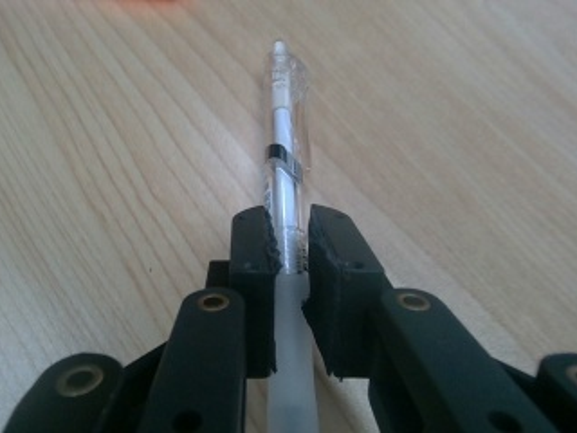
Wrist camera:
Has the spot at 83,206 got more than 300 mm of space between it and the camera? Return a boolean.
false

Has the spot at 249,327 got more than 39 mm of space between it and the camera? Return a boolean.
true

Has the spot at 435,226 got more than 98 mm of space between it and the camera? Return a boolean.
true

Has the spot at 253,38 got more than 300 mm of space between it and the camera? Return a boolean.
false

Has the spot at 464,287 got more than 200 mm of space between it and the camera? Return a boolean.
false

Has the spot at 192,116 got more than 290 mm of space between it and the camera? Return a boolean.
false

